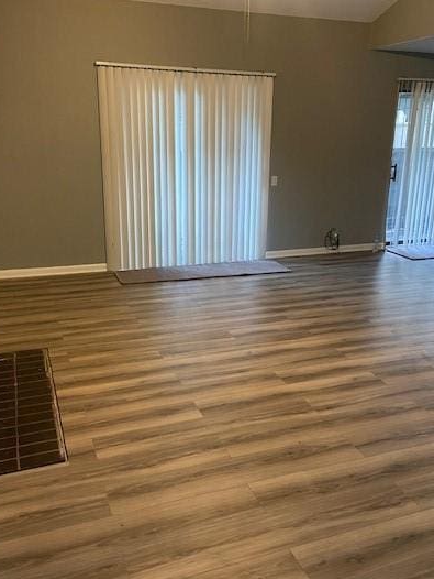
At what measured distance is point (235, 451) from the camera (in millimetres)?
2641

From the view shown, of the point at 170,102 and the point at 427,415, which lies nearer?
the point at 427,415

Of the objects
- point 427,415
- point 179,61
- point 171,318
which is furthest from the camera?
point 179,61

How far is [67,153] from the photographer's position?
5349 millimetres

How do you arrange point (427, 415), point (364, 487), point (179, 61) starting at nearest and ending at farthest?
point (364, 487)
point (427, 415)
point (179, 61)

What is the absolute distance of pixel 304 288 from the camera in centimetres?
530

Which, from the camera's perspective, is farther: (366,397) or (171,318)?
(171,318)

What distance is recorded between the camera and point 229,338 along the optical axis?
13.2ft

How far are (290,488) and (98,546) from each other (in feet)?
2.81

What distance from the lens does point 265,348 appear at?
12.6ft

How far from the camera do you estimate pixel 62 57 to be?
5.09m

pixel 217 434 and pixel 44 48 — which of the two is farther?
pixel 44 48

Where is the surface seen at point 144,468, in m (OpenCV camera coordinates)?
(-0.34, 0.83, 2.49)

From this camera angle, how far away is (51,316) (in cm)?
442

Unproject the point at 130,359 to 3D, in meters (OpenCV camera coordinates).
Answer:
(-0.59, 0.48, 3.64)

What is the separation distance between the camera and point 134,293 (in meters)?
5.10

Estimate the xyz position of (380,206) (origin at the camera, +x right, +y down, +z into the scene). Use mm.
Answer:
(2101, -1065, 6830)

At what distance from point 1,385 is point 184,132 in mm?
3448

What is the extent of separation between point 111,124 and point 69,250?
1372 mm

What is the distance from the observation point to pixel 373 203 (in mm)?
6774

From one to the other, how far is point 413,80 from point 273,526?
5967mm

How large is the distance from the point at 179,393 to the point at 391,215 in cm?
483

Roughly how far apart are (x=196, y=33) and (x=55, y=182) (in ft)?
6.91
